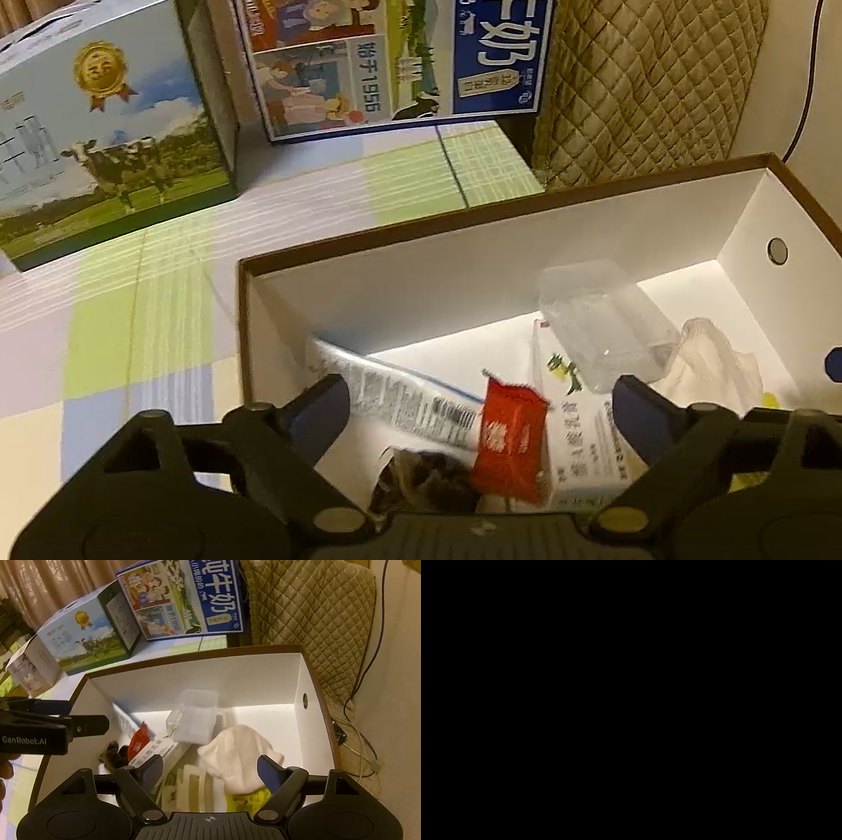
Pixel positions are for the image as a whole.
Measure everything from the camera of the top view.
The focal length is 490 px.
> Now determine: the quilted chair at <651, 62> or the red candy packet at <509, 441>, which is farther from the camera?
I think the quilted chair.
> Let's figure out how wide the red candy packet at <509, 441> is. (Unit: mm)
Maybe 34 millimetres.
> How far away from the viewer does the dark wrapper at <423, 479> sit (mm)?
Somewhere near 221 millimetres.
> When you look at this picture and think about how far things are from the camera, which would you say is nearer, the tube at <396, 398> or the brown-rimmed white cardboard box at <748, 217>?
The tube is in front.
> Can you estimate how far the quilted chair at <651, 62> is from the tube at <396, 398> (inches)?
That's roughly 19.8 inches.
